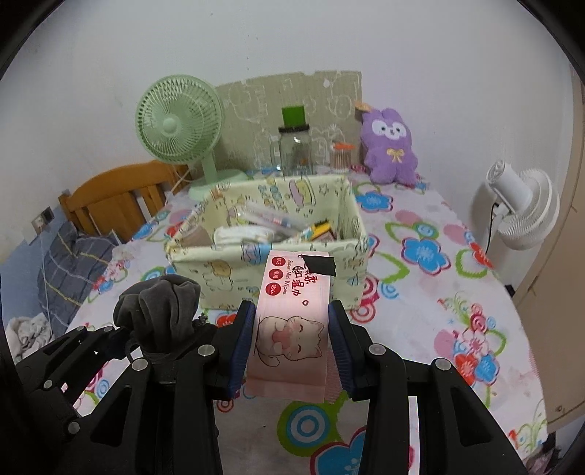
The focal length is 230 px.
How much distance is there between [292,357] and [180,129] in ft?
1.515

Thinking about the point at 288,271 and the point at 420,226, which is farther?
the point at 420,226

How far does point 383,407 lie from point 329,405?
14.5cm

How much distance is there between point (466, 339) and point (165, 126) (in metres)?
0.602

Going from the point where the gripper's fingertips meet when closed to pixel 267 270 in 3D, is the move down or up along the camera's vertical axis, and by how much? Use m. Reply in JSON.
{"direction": "up", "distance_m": 0.024}

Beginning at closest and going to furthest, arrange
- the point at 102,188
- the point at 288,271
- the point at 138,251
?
1. the point at 288,271
2. the point at 138,251
3. the point at 102,188

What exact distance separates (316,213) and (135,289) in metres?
0.259

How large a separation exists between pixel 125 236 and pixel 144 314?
3.360 ft

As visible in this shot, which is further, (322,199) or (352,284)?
(322,199)

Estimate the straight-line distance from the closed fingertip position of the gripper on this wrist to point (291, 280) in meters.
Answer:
0.019

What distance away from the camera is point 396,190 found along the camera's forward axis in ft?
1.487

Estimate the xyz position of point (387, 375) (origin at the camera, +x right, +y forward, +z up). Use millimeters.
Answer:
(32, 62, -42)

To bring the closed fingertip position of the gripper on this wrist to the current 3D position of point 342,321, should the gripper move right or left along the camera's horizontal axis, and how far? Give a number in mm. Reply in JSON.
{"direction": "right", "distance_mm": 22}

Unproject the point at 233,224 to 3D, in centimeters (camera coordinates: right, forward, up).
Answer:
(-9.0, 34.4, 4.0)

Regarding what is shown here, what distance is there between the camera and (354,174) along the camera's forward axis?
1.778 ft

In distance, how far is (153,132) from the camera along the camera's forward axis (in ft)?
1.232

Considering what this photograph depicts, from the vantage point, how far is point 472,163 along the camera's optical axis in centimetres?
52.0

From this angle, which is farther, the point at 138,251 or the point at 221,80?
the point at 221,80

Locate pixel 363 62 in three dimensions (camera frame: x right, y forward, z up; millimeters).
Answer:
(191, 413, 493)

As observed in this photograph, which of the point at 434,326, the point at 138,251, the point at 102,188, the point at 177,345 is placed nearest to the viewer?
the point at 177,345

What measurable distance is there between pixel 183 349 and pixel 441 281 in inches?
11.61

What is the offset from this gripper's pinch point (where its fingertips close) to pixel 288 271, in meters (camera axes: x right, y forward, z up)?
(-0.003, 0.005, 0.024)

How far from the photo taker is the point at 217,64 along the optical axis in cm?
44.3

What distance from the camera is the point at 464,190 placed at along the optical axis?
1.923 feet

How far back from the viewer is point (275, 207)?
321mm

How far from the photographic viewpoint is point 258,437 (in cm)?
14.3

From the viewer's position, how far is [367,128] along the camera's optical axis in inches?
18.67
